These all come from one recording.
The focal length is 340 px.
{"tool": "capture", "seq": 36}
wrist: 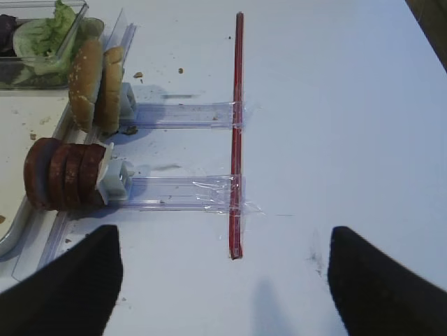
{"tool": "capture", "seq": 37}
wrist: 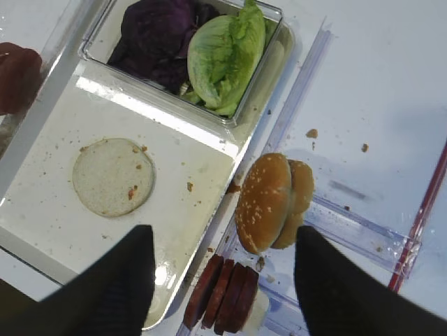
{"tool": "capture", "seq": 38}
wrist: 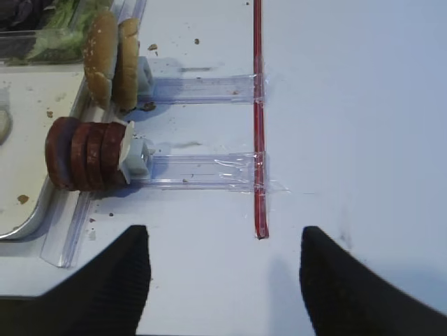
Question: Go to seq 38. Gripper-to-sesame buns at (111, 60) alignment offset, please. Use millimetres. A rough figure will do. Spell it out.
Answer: left by ninety-nine millimetres, then up by forty-two millimetres

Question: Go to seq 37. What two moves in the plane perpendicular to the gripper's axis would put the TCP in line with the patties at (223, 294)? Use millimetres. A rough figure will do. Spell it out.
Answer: left by zero millimetres, then down by one hundred fifty-three millimetres

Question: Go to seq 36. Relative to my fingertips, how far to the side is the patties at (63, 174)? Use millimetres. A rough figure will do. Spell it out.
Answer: left by one hundred thirty-seven millimetres

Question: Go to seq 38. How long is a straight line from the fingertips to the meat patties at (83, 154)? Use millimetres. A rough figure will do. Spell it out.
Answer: two hundred six millimetres

